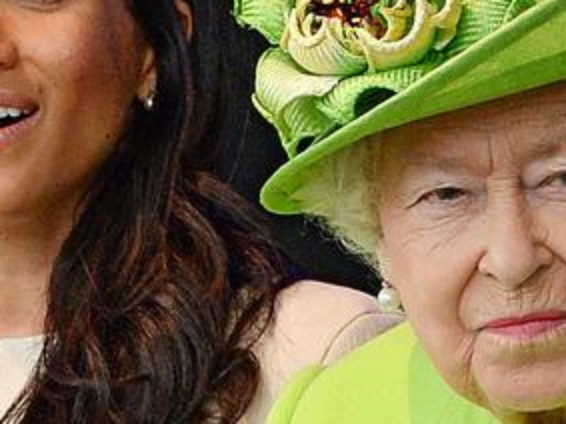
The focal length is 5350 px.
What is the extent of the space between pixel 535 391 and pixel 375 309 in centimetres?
146

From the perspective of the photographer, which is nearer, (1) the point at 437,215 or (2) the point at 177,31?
(1) the point at 437,215

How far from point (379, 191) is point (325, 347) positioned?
1170 millimetres

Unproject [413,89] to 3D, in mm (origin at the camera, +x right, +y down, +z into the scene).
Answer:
(115, -109, 4723)

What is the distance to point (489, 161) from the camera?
4.85 metres

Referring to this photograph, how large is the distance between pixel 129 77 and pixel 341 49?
167 cm

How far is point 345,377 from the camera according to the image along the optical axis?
5616 mm

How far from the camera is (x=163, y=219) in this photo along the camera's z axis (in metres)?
6.57

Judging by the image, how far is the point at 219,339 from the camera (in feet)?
20.8

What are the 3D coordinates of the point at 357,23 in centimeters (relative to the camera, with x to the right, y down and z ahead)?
(7, -17, 491)

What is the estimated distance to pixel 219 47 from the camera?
6.68 m

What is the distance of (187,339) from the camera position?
633 cm

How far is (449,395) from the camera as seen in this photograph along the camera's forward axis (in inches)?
212

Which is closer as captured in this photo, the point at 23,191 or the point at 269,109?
the point at 269,109

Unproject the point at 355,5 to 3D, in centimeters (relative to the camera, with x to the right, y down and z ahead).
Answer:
(7, -19, 493)

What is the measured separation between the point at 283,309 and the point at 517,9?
1.59 m

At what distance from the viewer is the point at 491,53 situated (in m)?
4.70

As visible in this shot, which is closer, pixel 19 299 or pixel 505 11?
pixel 505 11

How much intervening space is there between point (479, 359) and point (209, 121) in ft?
5.90

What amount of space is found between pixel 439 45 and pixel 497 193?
144 mm

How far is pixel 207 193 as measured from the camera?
6606 mm
